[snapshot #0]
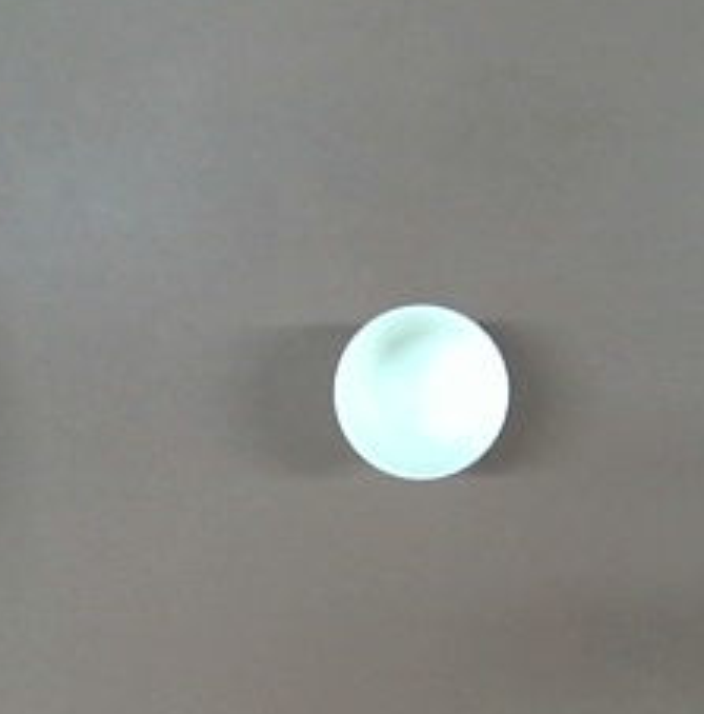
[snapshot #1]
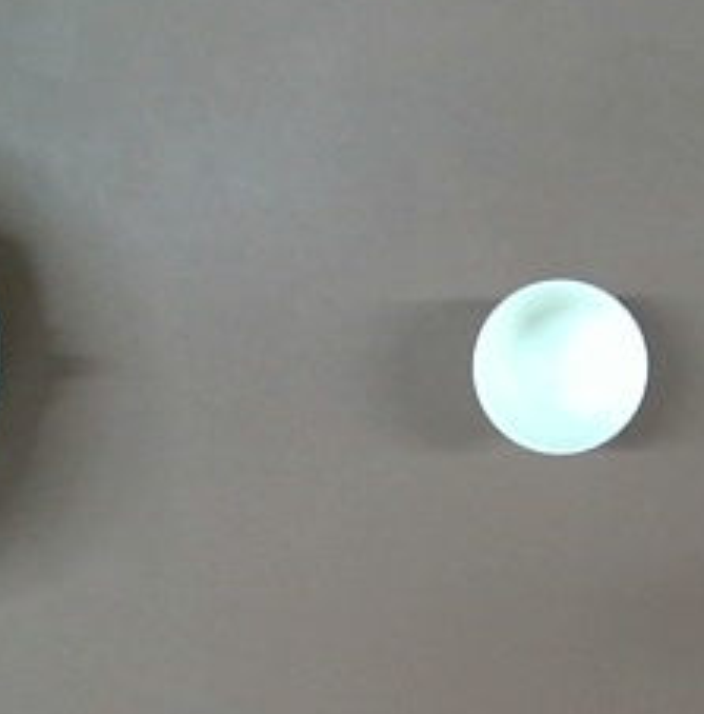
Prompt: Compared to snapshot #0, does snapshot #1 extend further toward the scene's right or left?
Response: Left.

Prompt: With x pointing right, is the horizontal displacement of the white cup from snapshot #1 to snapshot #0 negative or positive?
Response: Negative.

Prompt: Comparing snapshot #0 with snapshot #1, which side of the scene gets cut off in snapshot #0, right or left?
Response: Left.

